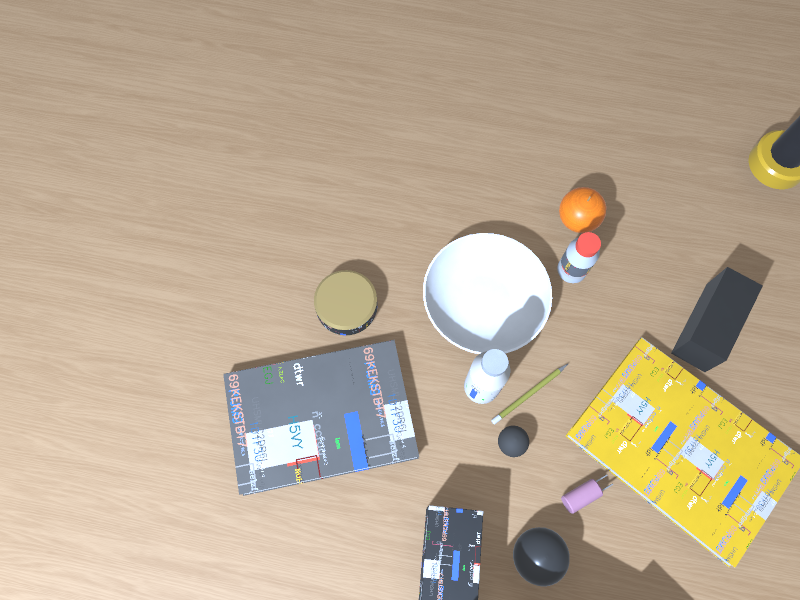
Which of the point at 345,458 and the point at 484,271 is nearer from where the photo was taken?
the point at 345,458

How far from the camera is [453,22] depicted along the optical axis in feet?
3.73

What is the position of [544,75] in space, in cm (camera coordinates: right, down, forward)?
(22.6, -35.1, 110.6)

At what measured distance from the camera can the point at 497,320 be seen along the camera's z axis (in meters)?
0.97

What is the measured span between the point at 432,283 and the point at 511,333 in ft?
0.42

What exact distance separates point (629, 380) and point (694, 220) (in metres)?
0.27

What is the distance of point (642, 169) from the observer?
1053mm

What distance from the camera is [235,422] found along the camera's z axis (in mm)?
906

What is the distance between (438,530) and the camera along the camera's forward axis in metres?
0.81

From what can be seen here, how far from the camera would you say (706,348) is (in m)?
0.90

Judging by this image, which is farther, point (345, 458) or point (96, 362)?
point (96, 362)

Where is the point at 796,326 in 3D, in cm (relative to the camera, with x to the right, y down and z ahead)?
(54.6, 3.7, 97.6)

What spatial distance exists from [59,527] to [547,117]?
883 millimetres

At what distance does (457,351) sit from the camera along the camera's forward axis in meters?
0.96

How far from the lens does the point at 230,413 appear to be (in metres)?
0.91

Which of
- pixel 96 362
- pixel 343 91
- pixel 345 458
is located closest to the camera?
pixel 345 458

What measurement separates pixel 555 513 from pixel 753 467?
258 mm
